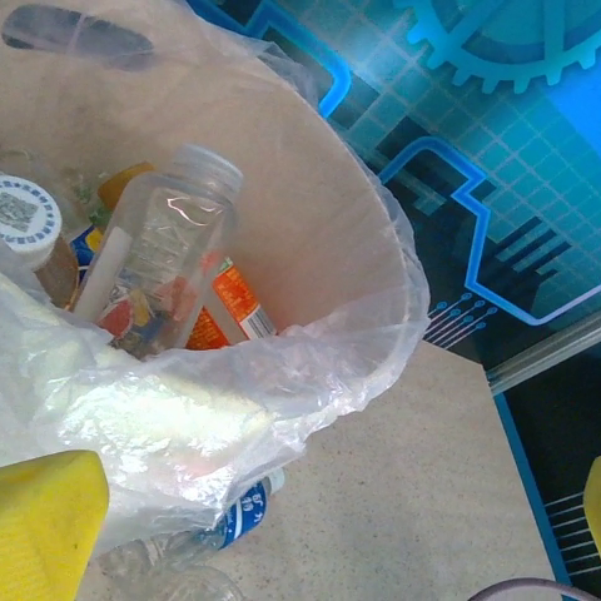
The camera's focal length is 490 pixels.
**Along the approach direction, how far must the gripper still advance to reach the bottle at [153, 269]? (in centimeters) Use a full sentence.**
The fingertips would draw even with the bottle at [153, 269] after a forward move of 14.2 centimeters.

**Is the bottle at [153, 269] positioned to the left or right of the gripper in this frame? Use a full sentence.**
To reach the bottle at [153, 269], the hand has to go left.

